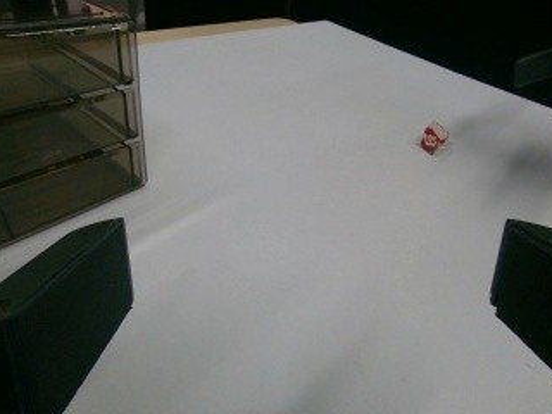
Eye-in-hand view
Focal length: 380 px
Point (x=195, y=285) vs point (x=278, y=385): how much deeper into the scene is the first? Answer in a sentence.
Point (x=195, y=285) is 3.4cm farther back.
Point (x=364, y=257) vs point (x=109, y=280): how much deeper into the scene is the first? Answer in a sentence.
Point (x=364, y=257) is 15.5cm farther back.
Point (x=135, y=223) vs point (x=88, y=116): how much deeper into the scene is the first? Answer in a sentence.
Point (x=135, y=223) is 3.2cm farther back.
